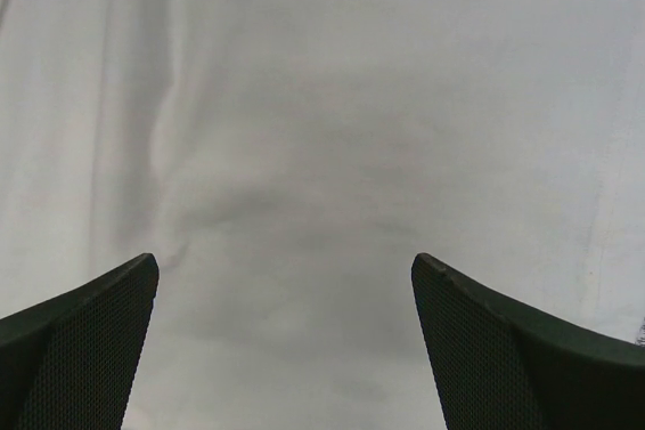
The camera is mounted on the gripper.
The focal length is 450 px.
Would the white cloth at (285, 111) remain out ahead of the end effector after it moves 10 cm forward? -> nope
